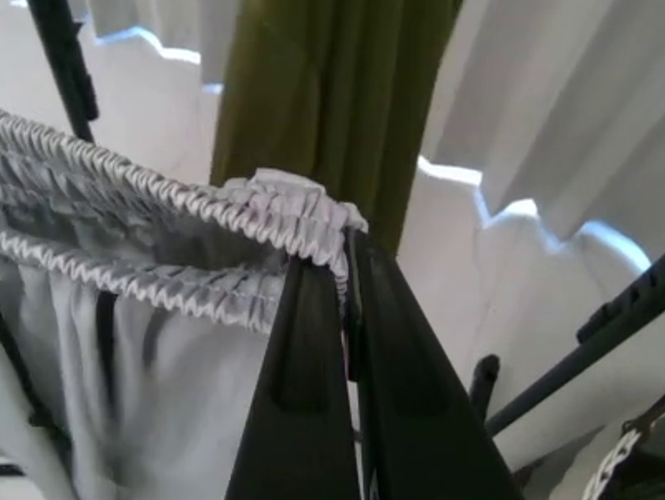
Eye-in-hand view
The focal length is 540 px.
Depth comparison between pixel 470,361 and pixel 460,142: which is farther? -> pixel 460,142
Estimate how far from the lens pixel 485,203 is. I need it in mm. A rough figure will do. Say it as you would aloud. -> one thousand three hundred forty millimetres
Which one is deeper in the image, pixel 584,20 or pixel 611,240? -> pixel 611,240
